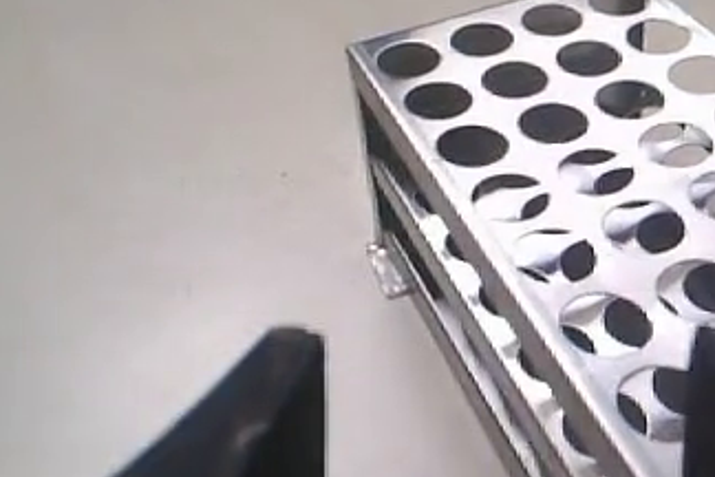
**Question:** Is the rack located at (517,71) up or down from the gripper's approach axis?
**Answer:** down

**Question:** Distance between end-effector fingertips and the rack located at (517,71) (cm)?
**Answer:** 22.9

